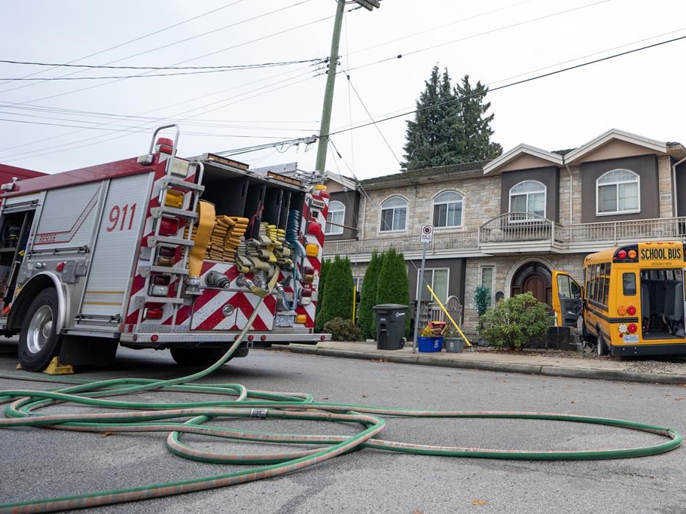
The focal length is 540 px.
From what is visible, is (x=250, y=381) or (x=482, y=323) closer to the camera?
(x=250, y=381)

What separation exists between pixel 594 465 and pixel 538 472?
0.45 meters

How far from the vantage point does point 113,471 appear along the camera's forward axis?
10.2 feet

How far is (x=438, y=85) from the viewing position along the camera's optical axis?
151 feet

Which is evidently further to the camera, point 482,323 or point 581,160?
point 581,160

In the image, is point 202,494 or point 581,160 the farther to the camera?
point 581,160

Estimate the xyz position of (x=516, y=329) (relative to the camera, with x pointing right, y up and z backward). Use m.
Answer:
(4.34, -1.83, -13.35)

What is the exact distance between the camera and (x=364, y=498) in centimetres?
270

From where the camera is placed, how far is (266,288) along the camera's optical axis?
7305mm

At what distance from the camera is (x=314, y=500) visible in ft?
8.71

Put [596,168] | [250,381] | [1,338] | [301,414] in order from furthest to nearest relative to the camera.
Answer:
[596,168]
[1,338]
[250,381]
[301,414]

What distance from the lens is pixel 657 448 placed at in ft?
12.0

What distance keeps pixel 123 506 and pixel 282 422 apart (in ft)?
6.46

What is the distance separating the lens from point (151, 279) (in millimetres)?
6262

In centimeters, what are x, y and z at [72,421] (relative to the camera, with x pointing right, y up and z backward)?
(-200, -122, -405)

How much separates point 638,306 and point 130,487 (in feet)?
35.4

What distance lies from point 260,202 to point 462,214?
1711 cm

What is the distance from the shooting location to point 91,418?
3970 millimetres

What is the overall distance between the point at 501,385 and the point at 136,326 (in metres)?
5.05

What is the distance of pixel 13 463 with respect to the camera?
3.23 metres

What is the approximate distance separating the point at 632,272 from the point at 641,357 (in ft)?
6.53

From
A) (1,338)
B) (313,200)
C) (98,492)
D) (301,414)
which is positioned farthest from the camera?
(1,338)

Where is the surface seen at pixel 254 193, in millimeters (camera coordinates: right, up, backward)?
(-1226, 883, -7541)
